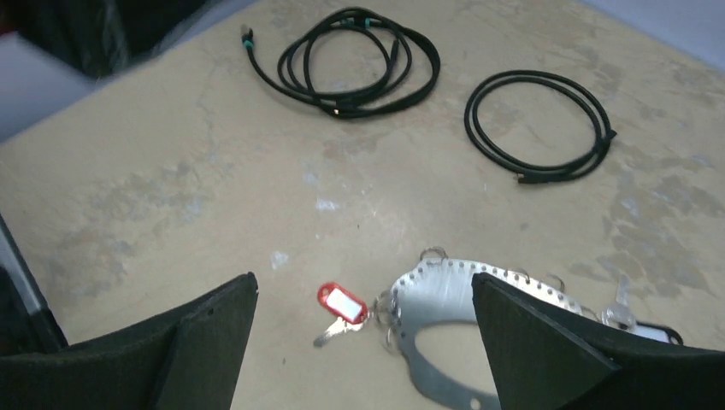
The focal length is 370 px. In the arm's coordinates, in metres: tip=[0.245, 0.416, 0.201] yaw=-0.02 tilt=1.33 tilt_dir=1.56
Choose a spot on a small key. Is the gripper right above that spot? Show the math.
Small key: at (340, 326)
Going straight down, the gripper lands at: (379, 350)
Error right in the picture ~ -0.032 m
Error up in the picture ~ 0.019 m
Picture right, in the arm's axes = (cos(yaw), sin(yaw)) = (cos(-0.02), sin(-0.02)) = (1.000, -0.020)
Picture up, in the arm's axes = (-sin(yaw), cos(yaw)) = (0.020, 1.000)
Move = error right * picture right + error up * picture up = -0.032 * (1.000, -0.020) + 0.019 * (0.020, 1.000) = (-0.032, 0.020) m
New position = tip + move = (0.245, 0.416) + (-0.032, 0.020) = (0.213, 0.436) m
Length of the move = sqrt((-0.032)**2 + 0.020**2) = 0.038 m
Lined up (within 0.02 m)? 0.038 >= 0.02, so no
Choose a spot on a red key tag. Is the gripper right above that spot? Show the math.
Red key tag: at (340, 302)
Going straight down, the gripper lands at: (379, 350)
Error right in the picture ~ -0.033 m
Error up in the picture ~ 0.039 m
Picture right, in the arm's axes = (cos(yaw), sin(yaw)) = (cos(-0.02), sin(-0.02)) = (1.000, -0.020)
Picture up, in the arm's axes = (-sin(yaw), cos(yaw)) = (0.020, 1.000)
Move = error right * picture right + error up * picture up = -0.033 * (1.000, -0.020) + 0.039 * (0.020, 1.000) = (-0.032, 0.040) m
New position = tip + move = (0.245, 0.416) + (-0.032, 0.040) = (0.213, 0.456) m
Length of the move = sqrt((-0.032)**2 + 0.040**2) = 0.051 m
Lined up (within 0.02 m)? 0.051 >= 0.02, so no
